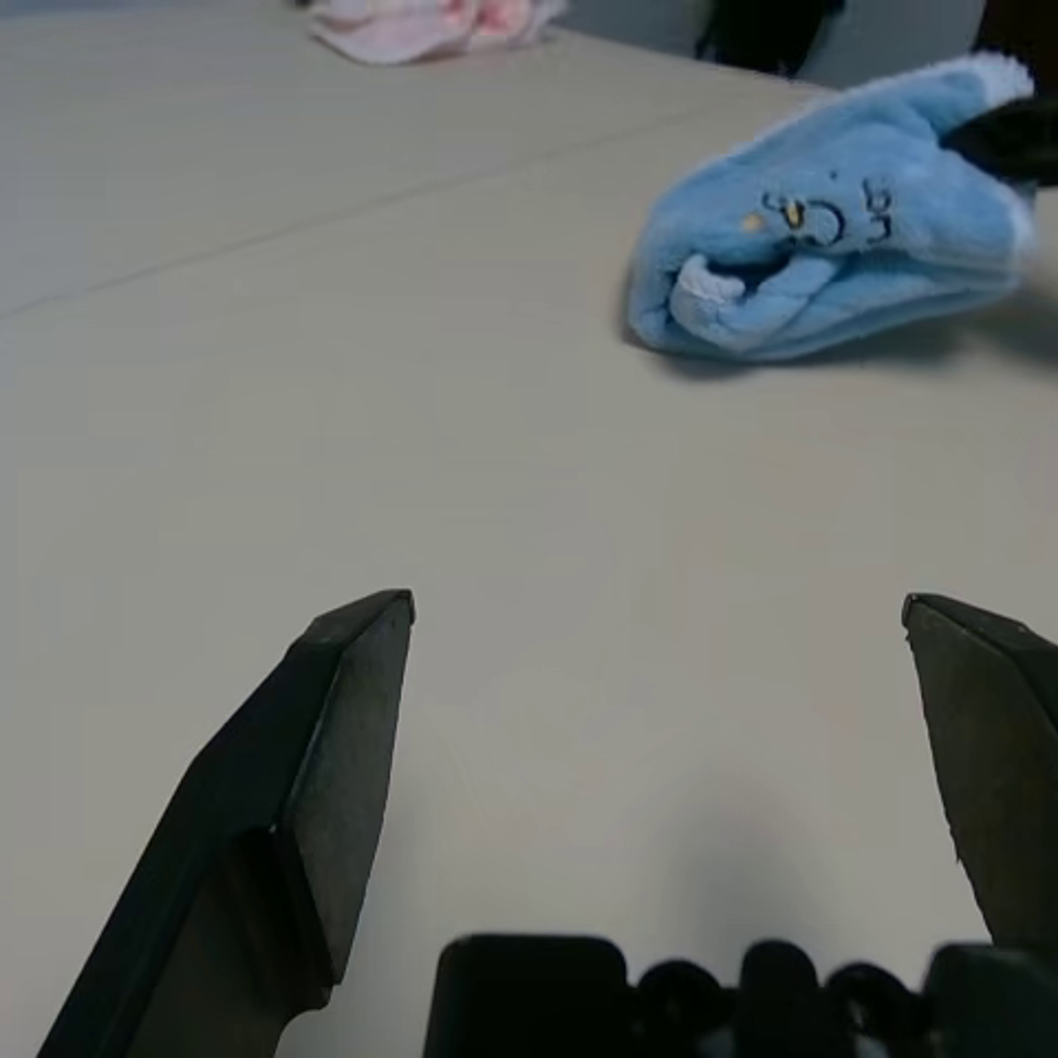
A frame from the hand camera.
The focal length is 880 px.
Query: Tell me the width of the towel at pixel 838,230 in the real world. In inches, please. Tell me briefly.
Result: To grasp the towel at pixel 838,230, the gripper must open about 3.5 in.
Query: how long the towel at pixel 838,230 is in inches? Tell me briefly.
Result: The span of the towel at pixel 838,230 along its longest direction is 5.1 in.
